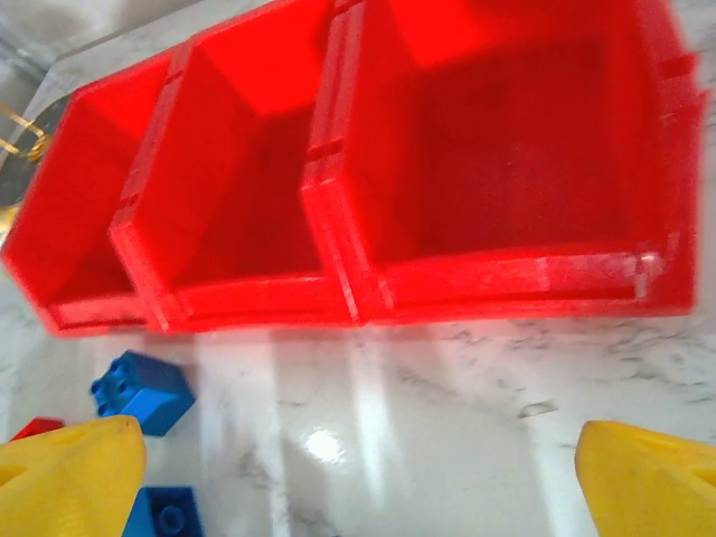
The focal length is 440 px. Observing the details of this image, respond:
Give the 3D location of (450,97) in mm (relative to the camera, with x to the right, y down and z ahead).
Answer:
(54, -103, 258)

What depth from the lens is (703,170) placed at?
0.603ft

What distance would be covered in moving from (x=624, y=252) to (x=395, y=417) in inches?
4.60

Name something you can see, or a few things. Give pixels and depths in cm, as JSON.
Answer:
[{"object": "blue brick", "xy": [140, 389], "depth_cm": 23.0}, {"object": "bins", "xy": [492, 285], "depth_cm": 16.6}]

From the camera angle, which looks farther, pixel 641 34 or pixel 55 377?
pixel 55 377

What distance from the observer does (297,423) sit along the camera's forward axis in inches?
8.79

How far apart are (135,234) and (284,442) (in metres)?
0.129

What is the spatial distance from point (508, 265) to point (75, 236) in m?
0.298

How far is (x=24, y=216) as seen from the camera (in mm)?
285

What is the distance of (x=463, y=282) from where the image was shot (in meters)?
0.169

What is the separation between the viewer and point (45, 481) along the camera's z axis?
0.066m

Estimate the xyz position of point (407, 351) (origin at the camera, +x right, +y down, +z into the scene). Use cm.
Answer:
(2.4, 3.8, 21.2)

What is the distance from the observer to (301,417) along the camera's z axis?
0.223 metres

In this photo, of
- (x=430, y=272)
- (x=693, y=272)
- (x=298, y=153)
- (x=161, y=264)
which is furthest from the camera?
(x=298, y=153)

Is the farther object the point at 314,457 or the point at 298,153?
the point at 298,153

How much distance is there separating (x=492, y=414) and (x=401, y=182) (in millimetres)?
115

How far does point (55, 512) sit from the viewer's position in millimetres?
68

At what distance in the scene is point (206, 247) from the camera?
259 millimetres
